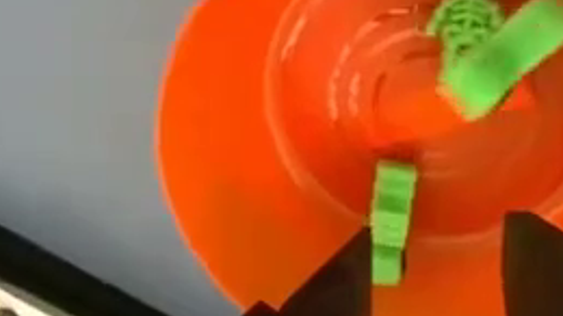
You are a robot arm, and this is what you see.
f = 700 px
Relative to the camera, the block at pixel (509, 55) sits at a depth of 5.6 inches.
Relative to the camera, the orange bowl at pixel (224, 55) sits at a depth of 7.0 inches.
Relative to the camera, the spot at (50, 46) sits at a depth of 8.7 inches.
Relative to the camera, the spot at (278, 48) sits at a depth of 7.5 inches.
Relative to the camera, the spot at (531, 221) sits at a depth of 3.9 inches.
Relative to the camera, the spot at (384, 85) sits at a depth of 7.6 inches.
